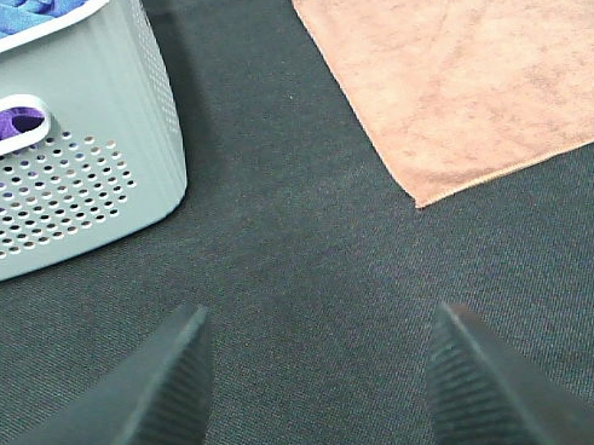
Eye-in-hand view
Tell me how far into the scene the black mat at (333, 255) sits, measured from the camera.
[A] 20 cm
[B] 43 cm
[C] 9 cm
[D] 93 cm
B
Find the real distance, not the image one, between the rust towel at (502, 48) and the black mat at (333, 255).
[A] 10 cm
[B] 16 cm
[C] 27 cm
C
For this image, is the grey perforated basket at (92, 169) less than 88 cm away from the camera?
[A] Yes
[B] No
A
